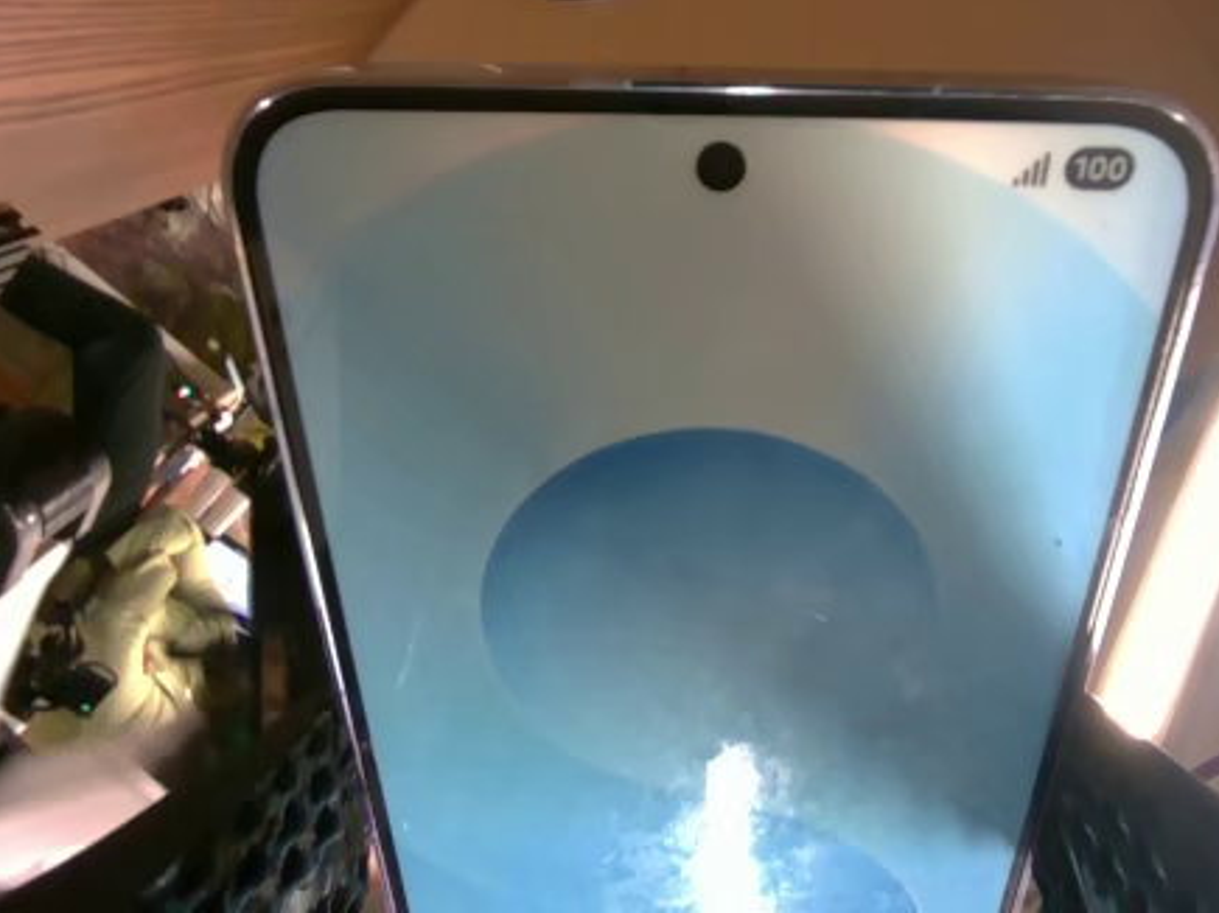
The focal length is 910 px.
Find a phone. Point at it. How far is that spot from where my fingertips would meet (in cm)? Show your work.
Where the fingertips would meet: pixel (696, 733), depth ~ 9.5 cm
Phone: pixel (718, 343), depth ~ 6.6 cm
Forward = object depth - fingertip depth = 6.6 - 9.5 = -2.9 cm
Right of the fingertips ~ 0.2 cm
Down from the fingertips ~ -3.9 cm
Distance = sqrt(forward**2 + right**2 + down**2) = sqrt((-2.9)**2 + 0.2**2 + (-3.9)**2) = 4.9 cm
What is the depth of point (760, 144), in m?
0.060
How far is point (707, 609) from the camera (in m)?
0.077
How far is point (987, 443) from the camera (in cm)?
7.0
